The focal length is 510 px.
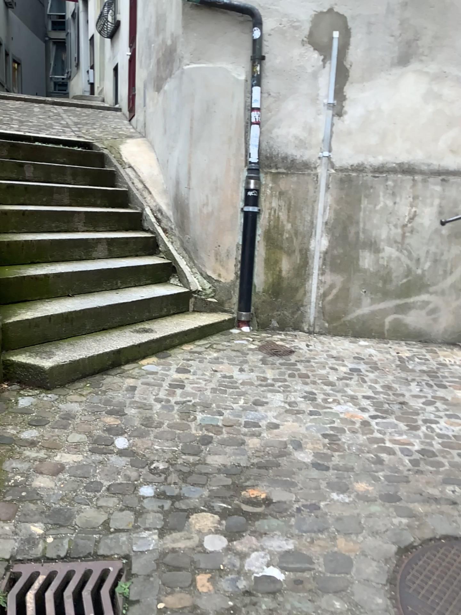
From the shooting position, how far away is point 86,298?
3549 mm

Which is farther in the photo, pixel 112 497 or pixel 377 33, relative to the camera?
pixel 377 33

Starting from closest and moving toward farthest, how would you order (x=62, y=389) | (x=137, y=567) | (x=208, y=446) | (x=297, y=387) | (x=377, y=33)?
(x=137, y=567) < (x=208, y=446) < (x=62, y=389) < (x=297, y=387) < (x=377, y=33)

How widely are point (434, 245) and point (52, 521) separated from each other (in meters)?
3.33

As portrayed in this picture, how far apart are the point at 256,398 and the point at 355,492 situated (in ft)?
3.01

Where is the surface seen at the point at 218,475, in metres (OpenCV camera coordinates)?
(-0.05, 0.75, 2.18)

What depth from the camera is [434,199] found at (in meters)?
3.95

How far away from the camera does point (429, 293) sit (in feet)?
13.2

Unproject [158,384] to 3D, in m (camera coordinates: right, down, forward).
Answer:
(-0.42, 0.49, 2.99)

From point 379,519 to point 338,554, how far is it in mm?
283

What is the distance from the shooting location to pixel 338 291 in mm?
4078

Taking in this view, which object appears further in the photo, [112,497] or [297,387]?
[297,387]

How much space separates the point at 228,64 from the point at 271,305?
192cm

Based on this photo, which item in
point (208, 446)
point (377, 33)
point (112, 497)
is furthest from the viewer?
point (377, 33)

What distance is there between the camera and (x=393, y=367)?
11.5 feet

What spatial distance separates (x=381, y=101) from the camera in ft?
12.9

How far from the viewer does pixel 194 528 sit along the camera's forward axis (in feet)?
6.07

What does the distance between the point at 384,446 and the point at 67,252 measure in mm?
2703

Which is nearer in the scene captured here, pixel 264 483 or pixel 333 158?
pixel 264 483

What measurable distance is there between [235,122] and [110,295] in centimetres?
166

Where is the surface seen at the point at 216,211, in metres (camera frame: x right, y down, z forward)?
(-0.11, -0.72, 4.13)

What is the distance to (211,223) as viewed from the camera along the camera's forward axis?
4164 millimetres

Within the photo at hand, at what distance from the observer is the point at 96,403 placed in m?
2.69
